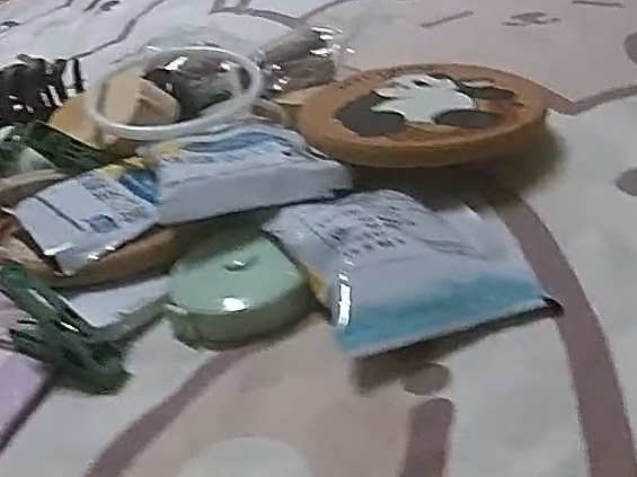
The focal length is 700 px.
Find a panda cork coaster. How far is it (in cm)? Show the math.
Pixel: (405, 113)
Edges: (297, 120), (545, 111)
Span in the image = √((545 − 297)² + (120 − 111)²) = 248 px
Real span ≈ 9.2 cm
Depth = focal length × real span / span in the image = 700 × 9.2 / 248 = 26.0 cm
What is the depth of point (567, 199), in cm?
23.3
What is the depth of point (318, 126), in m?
0.243
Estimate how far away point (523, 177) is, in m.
0.246
